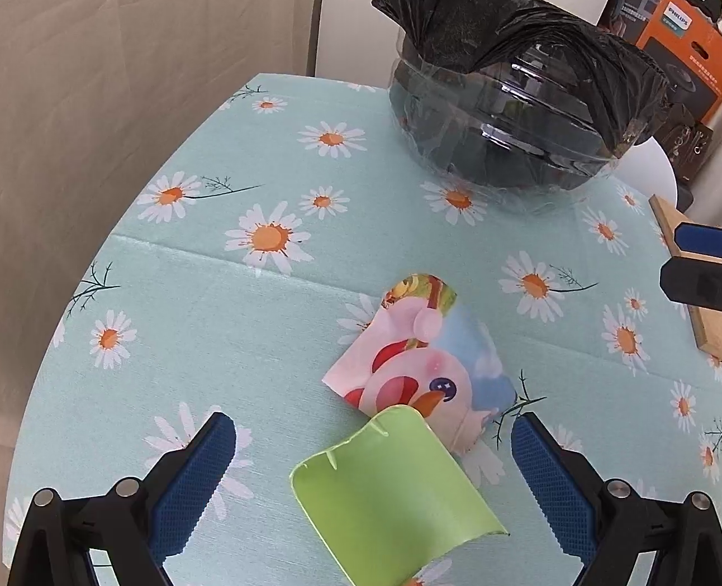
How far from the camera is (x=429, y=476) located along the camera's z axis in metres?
0.127

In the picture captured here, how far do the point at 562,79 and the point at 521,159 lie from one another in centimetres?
7.9

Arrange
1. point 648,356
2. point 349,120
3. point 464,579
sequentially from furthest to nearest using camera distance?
1. point 349,120
2. point 648,356
3. point 464,579

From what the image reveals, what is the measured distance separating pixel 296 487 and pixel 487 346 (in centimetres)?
11.9

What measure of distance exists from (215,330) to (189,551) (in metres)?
0.132

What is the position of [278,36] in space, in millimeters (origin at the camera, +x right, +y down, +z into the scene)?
(-232, -713, 736)

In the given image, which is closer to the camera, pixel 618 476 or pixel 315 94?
pixel 618 476

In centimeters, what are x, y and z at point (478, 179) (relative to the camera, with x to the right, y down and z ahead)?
(9.6, -9.6, 26.4)

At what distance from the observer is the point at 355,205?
0.858ft

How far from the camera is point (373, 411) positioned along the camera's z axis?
0.545ft

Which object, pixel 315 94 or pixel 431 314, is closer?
pixel 431 314

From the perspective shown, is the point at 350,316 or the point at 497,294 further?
the point at 497,294

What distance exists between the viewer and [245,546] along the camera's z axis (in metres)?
0.134

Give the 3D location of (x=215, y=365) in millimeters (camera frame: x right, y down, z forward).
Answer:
(-84, 41, 184)

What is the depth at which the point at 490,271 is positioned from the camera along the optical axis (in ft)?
0.804

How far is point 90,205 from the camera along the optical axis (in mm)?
378

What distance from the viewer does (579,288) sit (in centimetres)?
25.1

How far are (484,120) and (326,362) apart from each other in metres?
0.194

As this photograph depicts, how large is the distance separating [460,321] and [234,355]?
12.7 cm

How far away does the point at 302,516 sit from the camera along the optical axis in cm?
14.7

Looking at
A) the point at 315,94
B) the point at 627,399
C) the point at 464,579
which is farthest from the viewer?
the point at 315,94

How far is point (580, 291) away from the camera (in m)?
0.249

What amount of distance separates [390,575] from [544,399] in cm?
14.8
